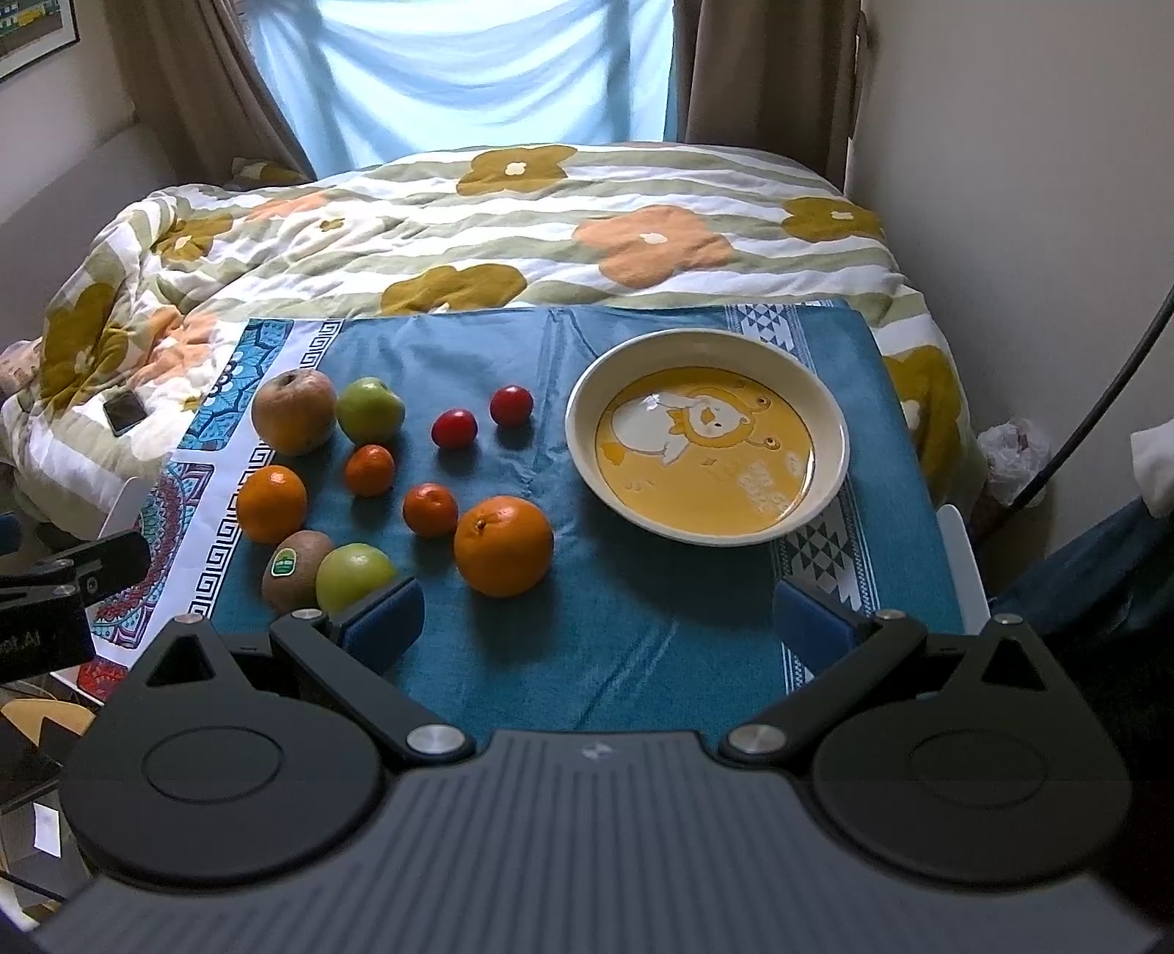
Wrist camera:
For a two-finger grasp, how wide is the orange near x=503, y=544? Close to 2.3 inches.
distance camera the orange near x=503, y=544 I'd say 11.9 inches.
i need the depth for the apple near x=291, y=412 It's about 14.6 inches away.
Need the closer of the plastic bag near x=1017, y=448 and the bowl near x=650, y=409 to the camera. The bowl is nearer.
